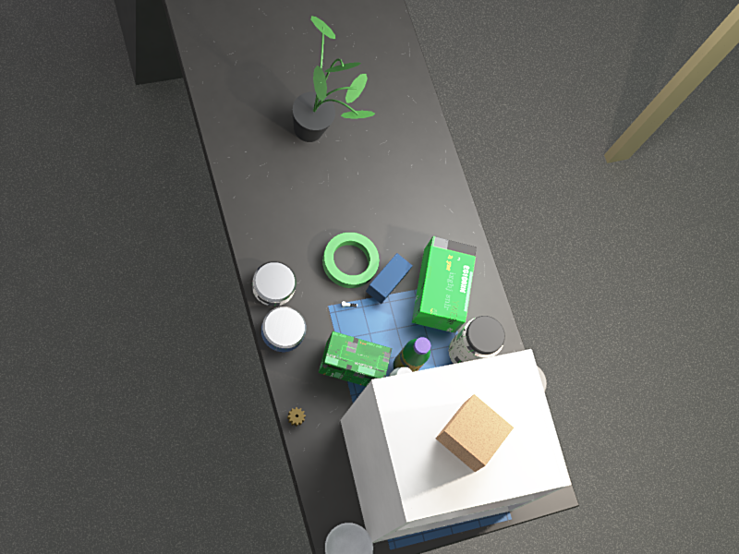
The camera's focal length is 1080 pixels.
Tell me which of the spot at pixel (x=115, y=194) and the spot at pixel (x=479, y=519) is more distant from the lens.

spot at pixel (x=115, y=194)

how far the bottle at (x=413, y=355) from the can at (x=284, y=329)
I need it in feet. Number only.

0.8

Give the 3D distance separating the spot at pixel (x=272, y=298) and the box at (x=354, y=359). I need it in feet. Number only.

0.7

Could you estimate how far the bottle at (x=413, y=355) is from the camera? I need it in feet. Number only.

6.7

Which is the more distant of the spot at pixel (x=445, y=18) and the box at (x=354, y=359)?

spot at pixel (x=445, y=18)

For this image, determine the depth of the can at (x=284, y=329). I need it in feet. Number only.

6.9

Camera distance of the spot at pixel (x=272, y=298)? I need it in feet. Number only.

6.9

